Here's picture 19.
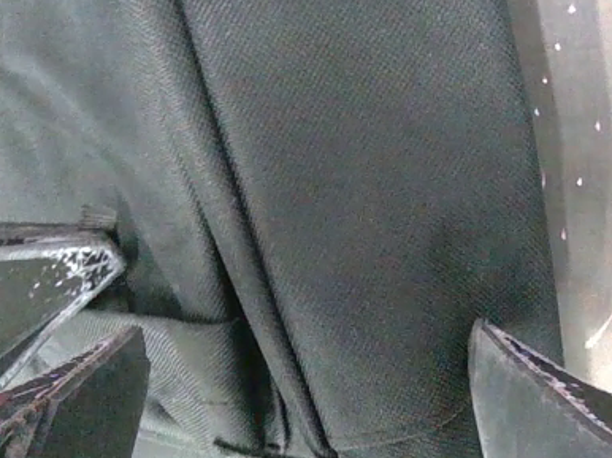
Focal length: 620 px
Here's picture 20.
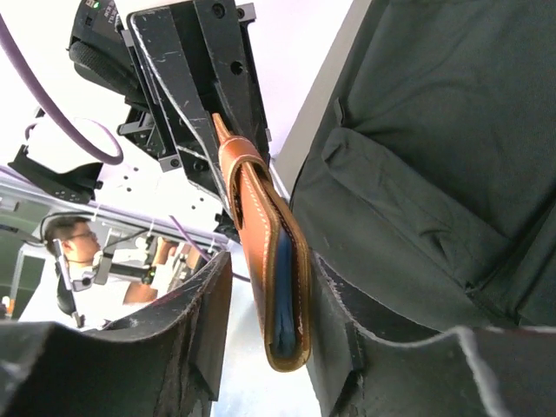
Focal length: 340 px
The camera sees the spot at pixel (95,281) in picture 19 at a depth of 18 cm.
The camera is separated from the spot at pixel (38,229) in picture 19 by 18 cm.
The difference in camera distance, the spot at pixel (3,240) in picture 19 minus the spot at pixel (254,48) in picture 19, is 3 cm.
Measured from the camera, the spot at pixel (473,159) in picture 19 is 14 cm away.
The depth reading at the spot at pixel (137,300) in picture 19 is 19 cm.
